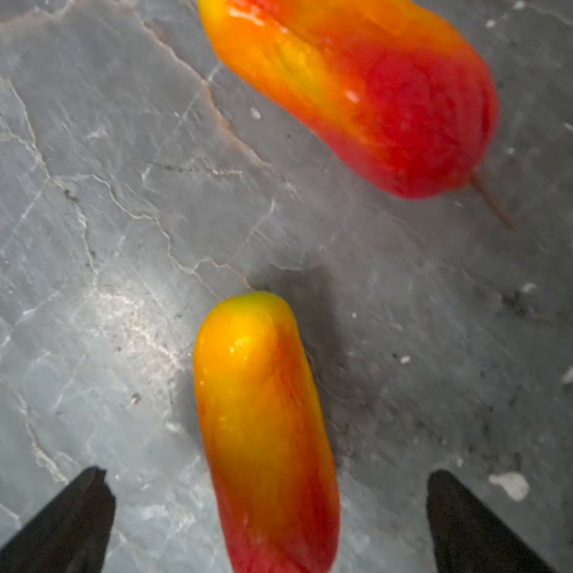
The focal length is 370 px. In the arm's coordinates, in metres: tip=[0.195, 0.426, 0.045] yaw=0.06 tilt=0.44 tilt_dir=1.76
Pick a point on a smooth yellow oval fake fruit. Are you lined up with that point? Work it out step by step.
Smooth yellow oval fake fruit: at (256, 393)
Spot straight below the gripper: (270, 482)
Offset right in the picture ~ -0.004 m
Offset up in the picture ~ 0.021 m
Picture right, in the arm's axes = (cos(yaw), sin(yaw)) = (cos(0.06), sin(0.06)) = (0.998, 0.060)
Picture up, in the arm's axes = (-sin(yaw), cos(yaw)) = (-0.060, 0.998)
Move = offset right * picture right + offset up * picture up = -0.004 * (0.998, 0.060) + 0.021 * (-0.060, 0.998) = (-0.005, 0.021) m
Goal = tip + move = (0.195, 0.426) + (-0.005, 0.021) = (0.190, 0.447) m
Distance to move = sqrt((-0.005)**2 + 0.021**2) = 0.022 m
Lined up (within 0.02 m)? 0.022 >= 0.02, so no
